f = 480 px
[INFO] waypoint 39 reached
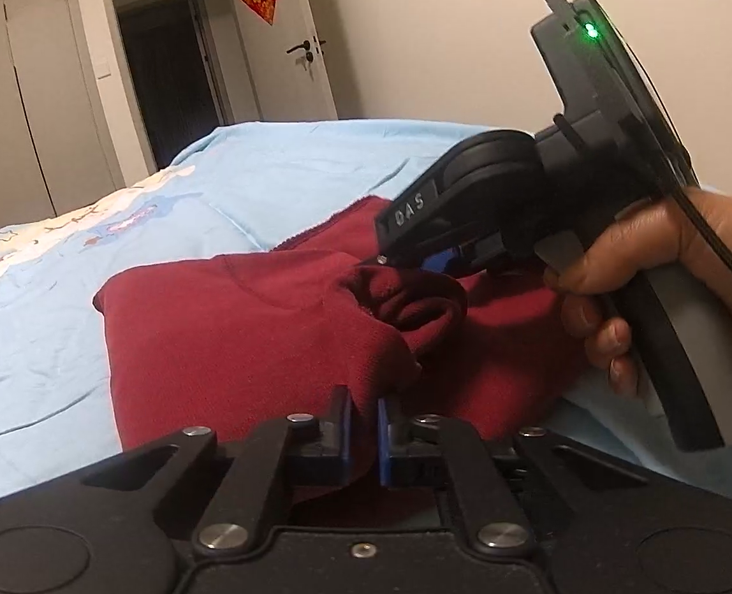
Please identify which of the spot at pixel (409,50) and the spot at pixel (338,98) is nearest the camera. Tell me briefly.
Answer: the spot at pixel (409,50)
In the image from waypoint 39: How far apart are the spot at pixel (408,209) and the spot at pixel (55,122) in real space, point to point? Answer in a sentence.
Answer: I'd say 3.03 m.
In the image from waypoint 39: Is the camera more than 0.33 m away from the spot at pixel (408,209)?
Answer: Nope
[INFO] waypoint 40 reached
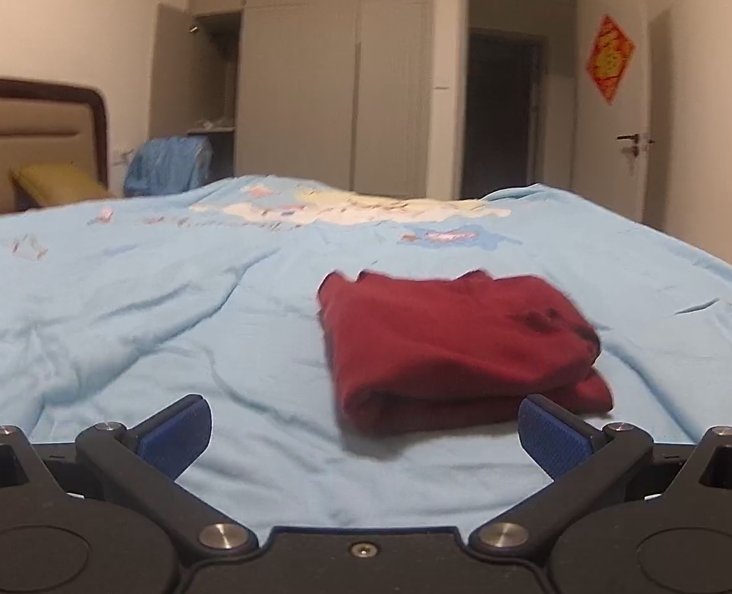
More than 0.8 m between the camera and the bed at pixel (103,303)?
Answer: Nope
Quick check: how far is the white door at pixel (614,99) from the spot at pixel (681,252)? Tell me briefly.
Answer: approx 1.94 m
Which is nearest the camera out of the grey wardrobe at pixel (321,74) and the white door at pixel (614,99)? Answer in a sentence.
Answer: The white door is nearer.
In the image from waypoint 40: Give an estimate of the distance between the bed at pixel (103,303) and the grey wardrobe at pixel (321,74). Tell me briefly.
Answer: Straight line: 2.88 m.
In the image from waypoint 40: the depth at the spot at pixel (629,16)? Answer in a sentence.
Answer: The camera is 1.99 m from the spot at pixel (629,16).
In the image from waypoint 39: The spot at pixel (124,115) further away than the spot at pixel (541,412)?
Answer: Yep
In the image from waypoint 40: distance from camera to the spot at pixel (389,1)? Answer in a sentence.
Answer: I'd estimate 2.76 m.
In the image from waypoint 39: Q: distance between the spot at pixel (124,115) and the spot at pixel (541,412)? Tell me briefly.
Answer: Just about 3.05 m.
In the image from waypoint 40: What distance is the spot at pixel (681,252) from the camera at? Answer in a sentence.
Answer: It's 0.82 m away.
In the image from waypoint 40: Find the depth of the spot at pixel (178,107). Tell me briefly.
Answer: Approximately 3.08 m.
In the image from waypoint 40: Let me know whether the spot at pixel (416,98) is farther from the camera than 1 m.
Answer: Yep
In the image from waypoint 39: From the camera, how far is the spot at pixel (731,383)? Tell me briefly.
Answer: Roughly 0.14 m from the viewpoint.
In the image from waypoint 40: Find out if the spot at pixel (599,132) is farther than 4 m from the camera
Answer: Nope
